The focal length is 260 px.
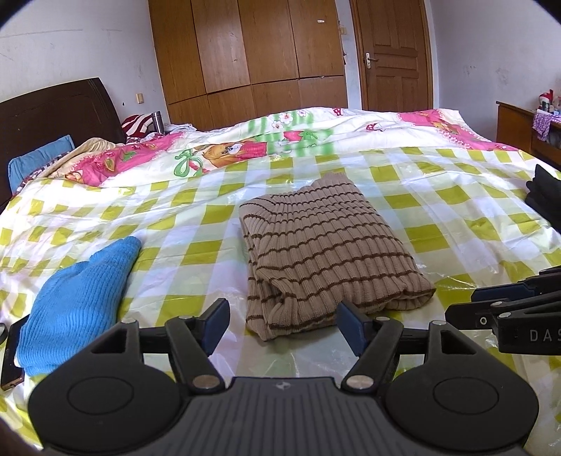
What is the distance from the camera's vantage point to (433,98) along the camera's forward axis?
7.826 feet

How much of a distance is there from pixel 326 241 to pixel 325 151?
421 mm

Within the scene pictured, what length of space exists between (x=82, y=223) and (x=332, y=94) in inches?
87.05

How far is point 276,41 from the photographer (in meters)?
1.75

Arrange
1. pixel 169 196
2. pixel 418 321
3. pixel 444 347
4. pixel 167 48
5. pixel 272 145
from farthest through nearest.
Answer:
pixel 167 48 → pixel 272 145 → pixel 169 196 → pixel 418 321 → pixel 444 347

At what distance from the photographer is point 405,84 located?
7.655ft

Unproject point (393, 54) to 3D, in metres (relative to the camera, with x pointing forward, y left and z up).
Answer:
(2.138, -1.229, 2.099)

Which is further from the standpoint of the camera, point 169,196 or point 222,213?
point 169,196

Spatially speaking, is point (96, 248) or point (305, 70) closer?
point (96, 248)

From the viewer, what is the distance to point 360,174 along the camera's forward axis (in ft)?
1.72

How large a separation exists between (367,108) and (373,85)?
0.28 metres

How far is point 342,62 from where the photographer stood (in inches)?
73.33

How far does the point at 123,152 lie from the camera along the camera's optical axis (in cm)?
93.8

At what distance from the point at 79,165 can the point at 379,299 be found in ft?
3.36

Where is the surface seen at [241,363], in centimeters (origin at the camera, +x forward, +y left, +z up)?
(21.4, 3.7, -10.6)

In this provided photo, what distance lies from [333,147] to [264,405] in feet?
2.18

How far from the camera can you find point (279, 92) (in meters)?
2.03

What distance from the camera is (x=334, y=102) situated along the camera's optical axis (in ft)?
6.84

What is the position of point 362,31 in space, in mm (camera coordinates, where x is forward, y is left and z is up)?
(2014, -851, 2279)

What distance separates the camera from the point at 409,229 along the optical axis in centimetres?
35.5

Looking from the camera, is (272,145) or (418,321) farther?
(272,145)

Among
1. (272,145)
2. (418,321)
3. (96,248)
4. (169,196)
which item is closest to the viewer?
(418,321)

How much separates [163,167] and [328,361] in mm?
692
